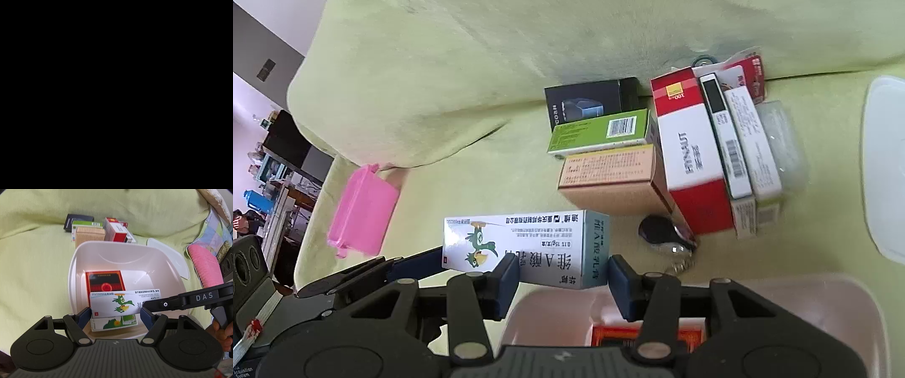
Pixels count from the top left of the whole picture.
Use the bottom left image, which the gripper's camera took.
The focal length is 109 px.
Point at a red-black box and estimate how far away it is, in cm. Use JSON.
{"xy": [105, 282], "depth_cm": 31.7}
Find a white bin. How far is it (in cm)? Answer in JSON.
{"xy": [73, 270], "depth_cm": 21.0}
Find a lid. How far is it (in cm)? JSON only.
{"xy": [172, 257], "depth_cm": 54.3}
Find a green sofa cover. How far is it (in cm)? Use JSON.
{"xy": [36, 276], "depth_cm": 29.4}
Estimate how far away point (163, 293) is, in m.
0.34
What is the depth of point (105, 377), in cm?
3.4
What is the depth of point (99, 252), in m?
0.29
